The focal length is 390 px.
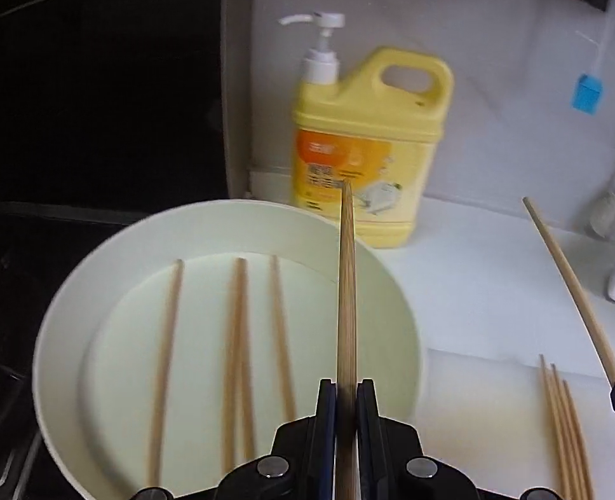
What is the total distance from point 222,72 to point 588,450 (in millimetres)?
478

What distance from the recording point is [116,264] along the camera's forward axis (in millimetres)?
326

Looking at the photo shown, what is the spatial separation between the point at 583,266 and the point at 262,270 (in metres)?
0.435

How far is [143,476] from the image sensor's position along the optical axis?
22.4cm

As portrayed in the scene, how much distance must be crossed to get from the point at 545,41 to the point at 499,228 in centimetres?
24.7

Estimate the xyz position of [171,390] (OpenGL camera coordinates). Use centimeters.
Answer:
(-10.8, -10.5, -27.7)

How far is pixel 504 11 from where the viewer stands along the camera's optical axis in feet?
0.996

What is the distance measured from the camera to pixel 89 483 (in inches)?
7.24

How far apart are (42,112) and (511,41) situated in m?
0.528

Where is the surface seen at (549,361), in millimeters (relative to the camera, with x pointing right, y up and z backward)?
(248, -110, -332)

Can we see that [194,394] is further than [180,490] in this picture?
Yes

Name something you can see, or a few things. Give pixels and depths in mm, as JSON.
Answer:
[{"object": "yellow detergent bottle", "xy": [368, 148], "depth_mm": 345}, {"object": "white bowl", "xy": [384, 282], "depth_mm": 308}, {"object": "white worktop", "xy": [505, 250], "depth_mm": 457}, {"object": "chopstick", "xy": [347, 307], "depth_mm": 148}]

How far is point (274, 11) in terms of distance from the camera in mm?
351

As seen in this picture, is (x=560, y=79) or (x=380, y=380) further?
(x=560, y=79)

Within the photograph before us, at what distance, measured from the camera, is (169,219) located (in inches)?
13.67

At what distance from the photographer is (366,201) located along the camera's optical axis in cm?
38.4

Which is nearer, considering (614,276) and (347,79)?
(347,79)

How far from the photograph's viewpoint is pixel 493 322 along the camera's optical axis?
1.212 feet
